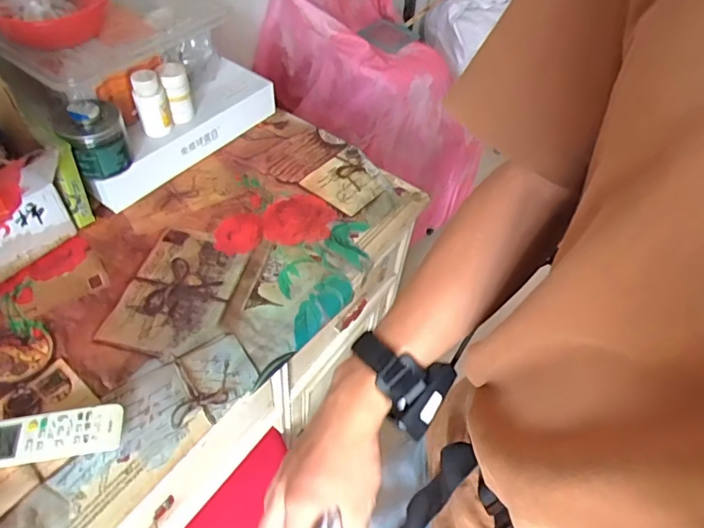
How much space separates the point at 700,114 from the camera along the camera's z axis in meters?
0.167

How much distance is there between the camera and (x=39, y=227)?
63.6cm

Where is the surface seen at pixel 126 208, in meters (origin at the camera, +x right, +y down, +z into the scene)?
(-0.336, -0.083, 0.734)

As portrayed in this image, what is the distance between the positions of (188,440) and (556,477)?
1.342ft

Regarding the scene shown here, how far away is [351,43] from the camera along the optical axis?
113.5 cm

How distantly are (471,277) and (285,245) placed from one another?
1.246 ft

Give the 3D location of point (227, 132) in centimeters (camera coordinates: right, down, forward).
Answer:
(-21.0, -22.2, 83.2)

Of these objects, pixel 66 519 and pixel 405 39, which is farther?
pixel 405 39

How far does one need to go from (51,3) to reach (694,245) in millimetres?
784

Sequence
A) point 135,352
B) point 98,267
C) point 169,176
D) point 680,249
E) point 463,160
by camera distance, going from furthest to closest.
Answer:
point 463,160, point 169,176, point 98,267, point 135,352, point 680,249

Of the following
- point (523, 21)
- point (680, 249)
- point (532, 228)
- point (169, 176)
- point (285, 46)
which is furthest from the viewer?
point (285, 46)

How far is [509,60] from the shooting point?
0.912ft

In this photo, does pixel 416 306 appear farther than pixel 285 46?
No

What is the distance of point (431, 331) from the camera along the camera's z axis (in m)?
0.388

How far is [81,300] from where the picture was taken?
0.619 meters

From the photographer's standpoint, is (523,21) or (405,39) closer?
(523,21)

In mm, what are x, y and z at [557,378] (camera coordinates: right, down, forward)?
(112, 62, 269)

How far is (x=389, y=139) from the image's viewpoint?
3.902 ft

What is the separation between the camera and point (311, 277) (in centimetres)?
67.8

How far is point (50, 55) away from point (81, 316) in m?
0.357

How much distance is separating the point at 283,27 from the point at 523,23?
960 millimetres

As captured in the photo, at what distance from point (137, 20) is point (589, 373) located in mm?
776

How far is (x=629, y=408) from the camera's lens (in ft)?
0.711
